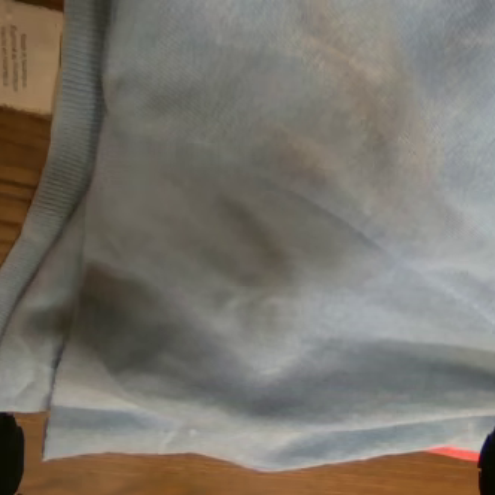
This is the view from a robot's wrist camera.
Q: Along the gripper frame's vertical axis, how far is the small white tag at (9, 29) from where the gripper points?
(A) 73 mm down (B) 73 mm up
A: B
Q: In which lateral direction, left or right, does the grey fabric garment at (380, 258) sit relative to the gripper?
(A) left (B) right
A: B
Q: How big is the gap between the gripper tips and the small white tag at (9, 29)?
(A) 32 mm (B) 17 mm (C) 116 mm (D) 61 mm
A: C
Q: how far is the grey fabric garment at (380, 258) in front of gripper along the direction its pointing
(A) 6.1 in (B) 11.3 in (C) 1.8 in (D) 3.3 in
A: D
